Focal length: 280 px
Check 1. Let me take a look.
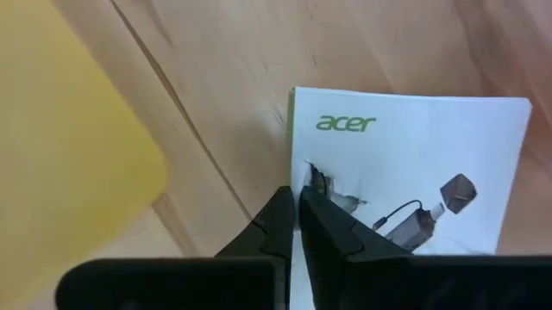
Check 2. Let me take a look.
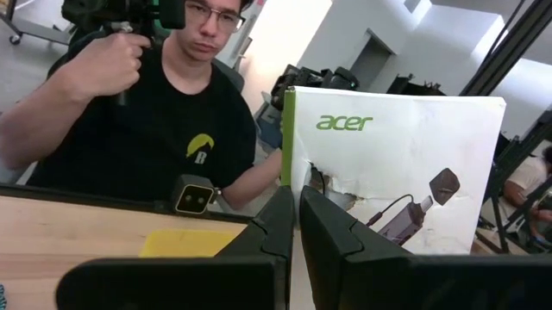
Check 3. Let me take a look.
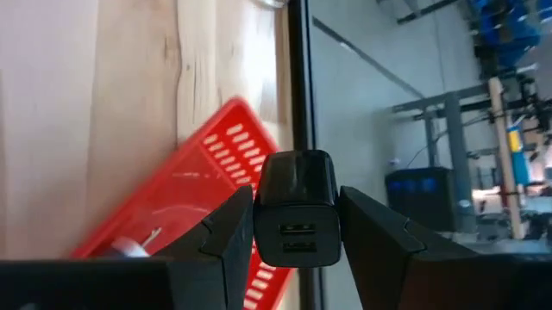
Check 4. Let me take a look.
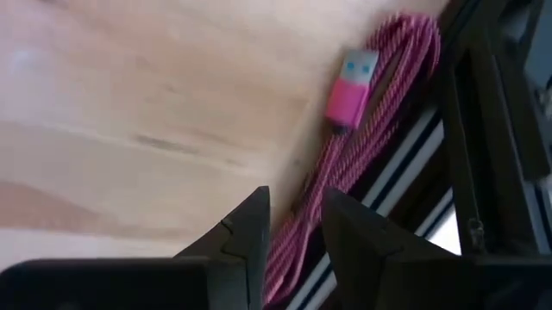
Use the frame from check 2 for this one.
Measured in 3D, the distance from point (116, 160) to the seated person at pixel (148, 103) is 4.4 inches.
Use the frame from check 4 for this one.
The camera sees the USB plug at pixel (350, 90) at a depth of 4.6 inches.
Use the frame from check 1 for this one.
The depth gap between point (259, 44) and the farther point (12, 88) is 1.0 inches.
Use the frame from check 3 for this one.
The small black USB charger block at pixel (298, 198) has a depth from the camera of 3.9 inches.
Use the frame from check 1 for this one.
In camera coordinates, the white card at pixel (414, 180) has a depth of 4.4 inches.
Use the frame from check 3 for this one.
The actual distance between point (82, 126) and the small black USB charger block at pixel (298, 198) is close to 5.6 inches.
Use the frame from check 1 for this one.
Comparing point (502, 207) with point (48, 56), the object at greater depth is point (48, 56).
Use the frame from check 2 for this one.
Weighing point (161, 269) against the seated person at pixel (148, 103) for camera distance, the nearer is point (161, 269).
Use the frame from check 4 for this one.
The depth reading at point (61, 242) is 4.6 inches.
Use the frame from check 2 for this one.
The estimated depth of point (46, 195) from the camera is 11.9 inches.
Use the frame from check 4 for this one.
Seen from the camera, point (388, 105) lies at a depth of 4.9 inches.
